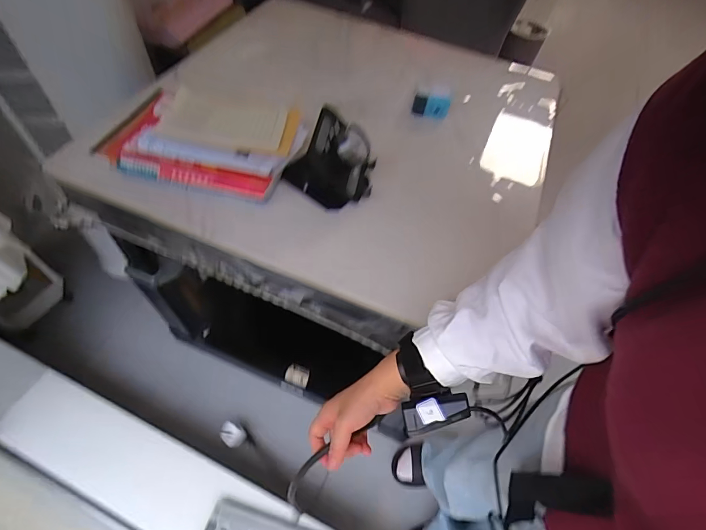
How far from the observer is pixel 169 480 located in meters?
0.86

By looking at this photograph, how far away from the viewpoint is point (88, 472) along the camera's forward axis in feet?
2.82

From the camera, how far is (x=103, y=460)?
2.857 feet

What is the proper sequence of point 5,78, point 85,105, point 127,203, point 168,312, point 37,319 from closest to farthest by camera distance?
point 127,203
point 5,78
point 85,105
point 168,312
point 37,319

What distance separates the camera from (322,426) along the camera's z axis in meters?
0.45

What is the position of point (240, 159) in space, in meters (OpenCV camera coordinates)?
(-0.169, -0.158, 0.567)

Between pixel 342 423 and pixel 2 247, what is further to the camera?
pixel 2 247

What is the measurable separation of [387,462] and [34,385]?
906 millimetres

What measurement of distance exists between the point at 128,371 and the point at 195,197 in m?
0.98

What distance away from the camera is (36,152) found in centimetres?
86.4

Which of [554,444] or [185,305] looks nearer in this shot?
[554,444]

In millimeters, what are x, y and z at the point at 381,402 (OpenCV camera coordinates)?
(32, 152, 420)

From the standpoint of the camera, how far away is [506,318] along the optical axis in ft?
1.15

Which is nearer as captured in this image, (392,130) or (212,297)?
(392,130)

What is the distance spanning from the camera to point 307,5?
100.9 cm

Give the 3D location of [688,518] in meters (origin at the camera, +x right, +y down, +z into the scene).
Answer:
(0.159, 0.120, 0.178)

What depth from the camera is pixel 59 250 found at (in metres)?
1.15

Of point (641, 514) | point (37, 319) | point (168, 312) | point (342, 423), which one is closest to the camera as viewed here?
point (641, 514)

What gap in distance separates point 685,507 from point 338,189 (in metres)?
0.50

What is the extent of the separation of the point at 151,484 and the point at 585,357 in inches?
36.94

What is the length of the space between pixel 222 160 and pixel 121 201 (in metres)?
0.18

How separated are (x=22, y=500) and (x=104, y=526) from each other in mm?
210

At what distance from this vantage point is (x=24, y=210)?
104.4 cm
